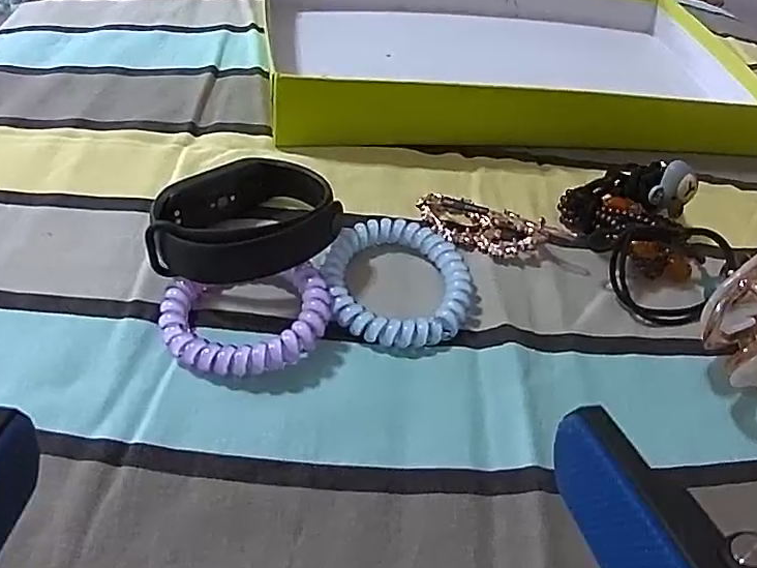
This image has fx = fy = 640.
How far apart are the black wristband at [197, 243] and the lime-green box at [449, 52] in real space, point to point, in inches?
Approximately 8.2 in.
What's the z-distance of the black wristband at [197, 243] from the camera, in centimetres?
19.4 cm or so.
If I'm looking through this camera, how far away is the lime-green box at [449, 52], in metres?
I'd estimate 0.335 m.
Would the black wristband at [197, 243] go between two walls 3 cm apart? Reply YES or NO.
NO.
